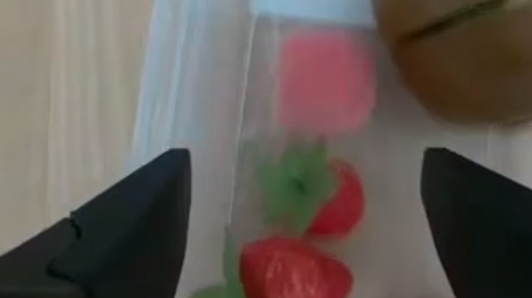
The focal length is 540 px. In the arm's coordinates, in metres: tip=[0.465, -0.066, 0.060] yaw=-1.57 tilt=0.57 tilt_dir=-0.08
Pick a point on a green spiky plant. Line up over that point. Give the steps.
Green spiky plant: pixel (297, 178)
Spot straight below the gripper: (290, 184)
Error right in the image ~ 0.002 m
Error up in the image ~ 0.002 m
Image right, in the arm's axes = (cos(yaw), sin(yaw)) = (cos(-1.57), sin(-1.57)) = (0.001, -1.000)
Image up, in the arm's axes = (-sin(yaw), cos(yaw)) = (1.000, 0.001)
Move = error right * image right + error up * image up = 0.002 * (0.001, -1.000) + 0.002 * (1.000, 0.001) = (0.002, -0.002) m
Goal = tip + move = (0.465, -0.066) + (0.002, -0.002) = (0.467, -0.068) m
Length of the move = sqrt(0.002**2 + (-0.002)**2) = 0.003 m
Lined up to begin with (within 0.02 m)? 0.003 < 0.02, so yes
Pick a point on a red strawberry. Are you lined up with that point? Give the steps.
Red strawberry: pixel (297, 282)
Spot straight below the gripper: (290, 184)
Error right in the image ~ 0.000 m
Error up in the image ~ -0.026 m
Image right, in the arm's axes = (cos(yaw), sin(yaw)) = (cos(-1.57), sin(-1.57)) = (0.001, -1.000)
Image up, in the arm's axes = (-sin(yaw), cos(yaw)) = (1.000, 0.001)
Move = error right * image right + error up * image up = 0.000 * (0.001, -1.000) + (-0.026) * (1.000, 0.001) = (-0.026, 0.000) m
Goal = tip + move = (0.465, -0.066) + (-0.026, 0.000) = (0.439, -0.066) m
Length of the move = sqrt((-0.026)**2 + 0.000**2) = 0.026 m
Lined up (within 0.02 m)? 0.026 >= 0.02, so no
